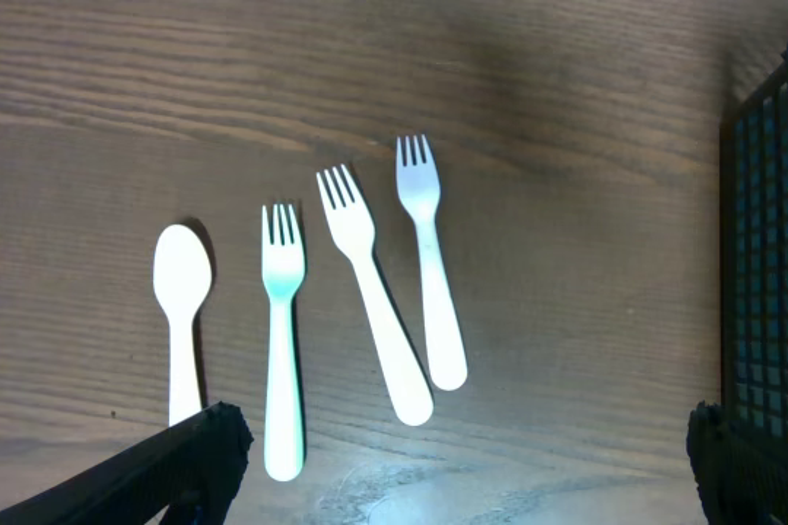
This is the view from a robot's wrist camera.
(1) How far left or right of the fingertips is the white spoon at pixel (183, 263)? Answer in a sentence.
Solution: The TCP must translate sideways to align with the white spoon at pixel (183, 263), by 16.8 centimetres left.
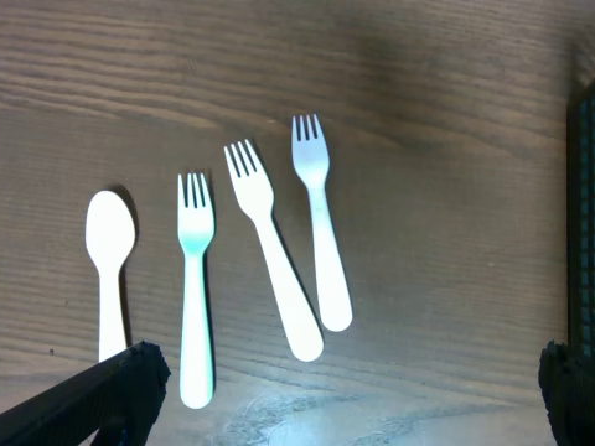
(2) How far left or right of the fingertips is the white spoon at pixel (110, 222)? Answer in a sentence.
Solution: The TCP must translate sideways to align with the white spoon at pixel (110, 222), by 16.9 centimetres left.
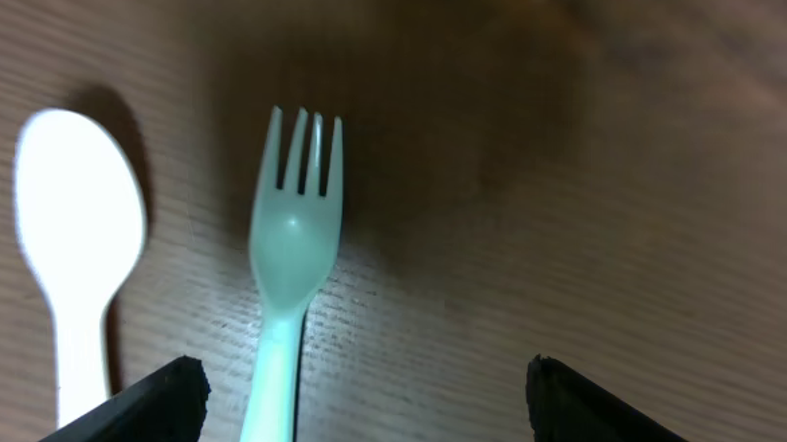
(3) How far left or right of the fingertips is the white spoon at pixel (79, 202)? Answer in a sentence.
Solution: The TCP must translate sideways to align with the white spoon at pixel (79, 202), by 7.8 centimetres left.
